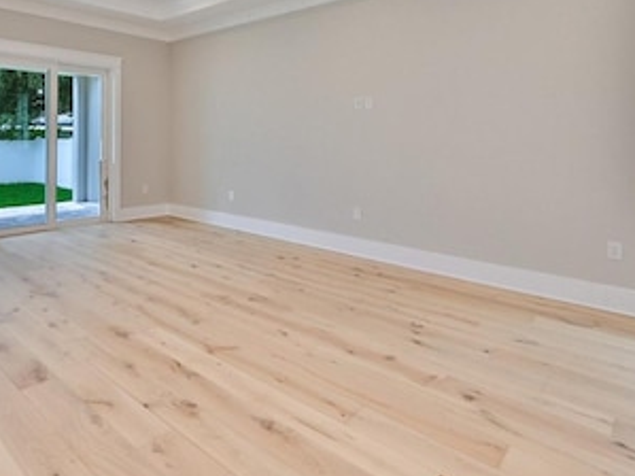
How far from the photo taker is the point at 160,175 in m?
6.73

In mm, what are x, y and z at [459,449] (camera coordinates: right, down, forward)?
(511, 779, 2090)

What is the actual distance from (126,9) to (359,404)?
5.26m

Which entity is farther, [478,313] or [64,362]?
[478,313]

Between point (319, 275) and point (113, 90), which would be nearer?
point (319, 275)

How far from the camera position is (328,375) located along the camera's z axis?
8.42 ft

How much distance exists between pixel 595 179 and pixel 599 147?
24 cm

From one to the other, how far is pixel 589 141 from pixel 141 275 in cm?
372

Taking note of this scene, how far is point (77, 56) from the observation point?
5284mm

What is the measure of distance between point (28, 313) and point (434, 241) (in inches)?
133

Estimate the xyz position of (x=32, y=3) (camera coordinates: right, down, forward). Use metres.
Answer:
(-3.40, -2.77, 4.64)

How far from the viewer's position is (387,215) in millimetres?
4786

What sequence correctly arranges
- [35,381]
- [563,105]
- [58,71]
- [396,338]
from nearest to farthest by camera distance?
[35,381] < [396,338] < [563,105] < [58,71]

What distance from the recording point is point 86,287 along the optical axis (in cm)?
359

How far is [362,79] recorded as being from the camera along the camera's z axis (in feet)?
15.4

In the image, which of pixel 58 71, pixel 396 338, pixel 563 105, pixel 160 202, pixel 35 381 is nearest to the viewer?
pixel 35 381

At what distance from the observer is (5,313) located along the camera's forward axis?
2.99 metres

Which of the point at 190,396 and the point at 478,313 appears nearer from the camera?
the point at 190,396

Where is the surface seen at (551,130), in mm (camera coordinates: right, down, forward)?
(1770, -892, 3840)

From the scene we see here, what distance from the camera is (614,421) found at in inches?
94.4

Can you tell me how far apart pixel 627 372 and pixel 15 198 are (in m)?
5.92

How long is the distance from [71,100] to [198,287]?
12.4ft

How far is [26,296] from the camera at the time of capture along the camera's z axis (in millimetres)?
3319
